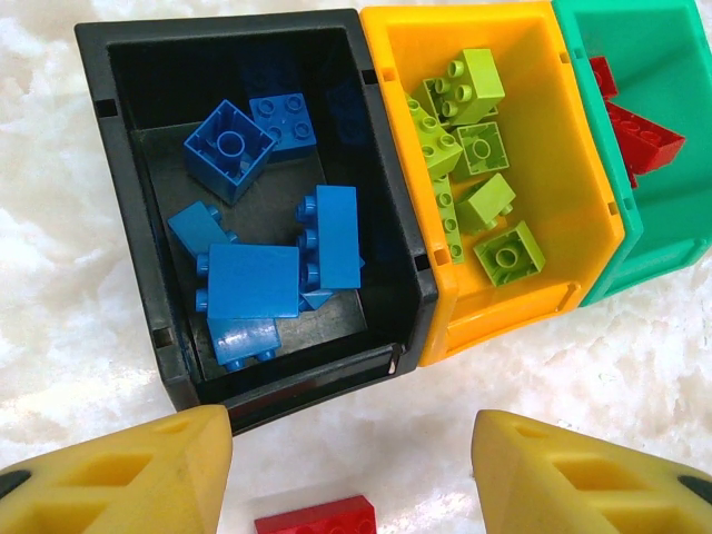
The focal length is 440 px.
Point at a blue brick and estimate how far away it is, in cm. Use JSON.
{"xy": [228, 149], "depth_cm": 21.9}
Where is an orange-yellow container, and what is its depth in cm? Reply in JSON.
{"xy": [557, 178], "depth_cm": 25.9}
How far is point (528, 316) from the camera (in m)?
0.266
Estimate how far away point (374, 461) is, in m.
0.261
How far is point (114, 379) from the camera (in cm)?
22.4
